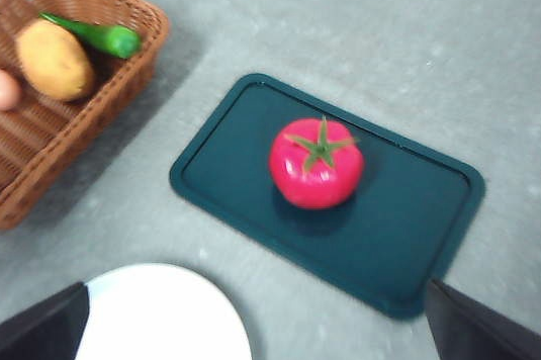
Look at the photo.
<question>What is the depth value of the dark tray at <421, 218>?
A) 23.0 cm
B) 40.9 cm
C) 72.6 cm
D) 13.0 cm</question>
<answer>B</answer>
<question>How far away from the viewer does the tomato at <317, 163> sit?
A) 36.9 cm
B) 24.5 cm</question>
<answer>A</answer>
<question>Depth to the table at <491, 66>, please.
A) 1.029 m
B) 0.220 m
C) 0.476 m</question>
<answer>C</answer>
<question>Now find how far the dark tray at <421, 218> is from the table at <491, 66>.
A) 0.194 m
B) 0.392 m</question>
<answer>A</answer>
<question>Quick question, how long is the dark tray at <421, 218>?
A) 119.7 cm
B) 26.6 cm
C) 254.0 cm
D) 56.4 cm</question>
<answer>B</answer>
